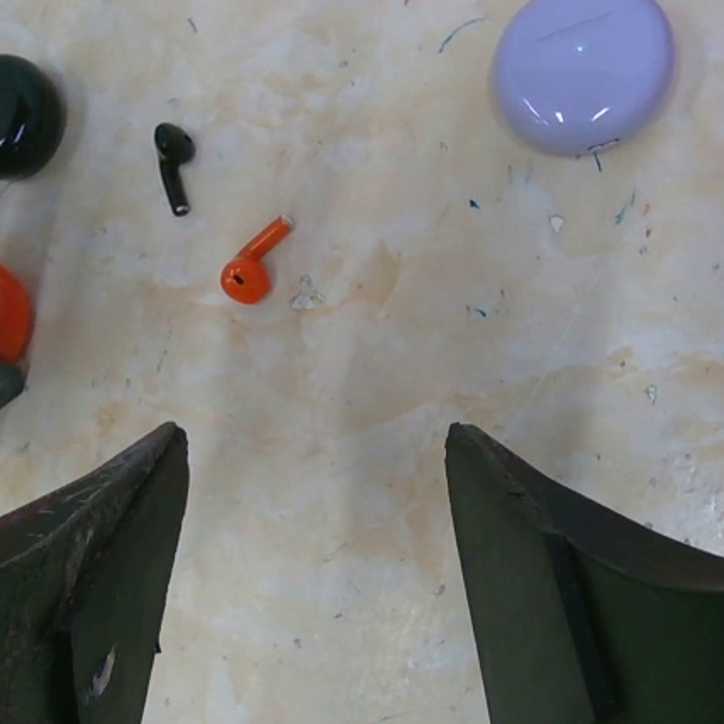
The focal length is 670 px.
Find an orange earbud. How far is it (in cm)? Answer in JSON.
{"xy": [253, 263], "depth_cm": 22.2}
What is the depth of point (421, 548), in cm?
20.2
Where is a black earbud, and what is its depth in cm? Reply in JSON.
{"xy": [173, 163], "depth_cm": 24.1}
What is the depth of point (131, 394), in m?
0.243
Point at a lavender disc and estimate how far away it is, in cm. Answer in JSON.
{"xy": [584, 65], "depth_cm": 18.1}
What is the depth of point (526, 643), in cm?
9.3
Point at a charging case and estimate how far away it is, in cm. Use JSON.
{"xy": [5, 116], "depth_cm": 25.2}
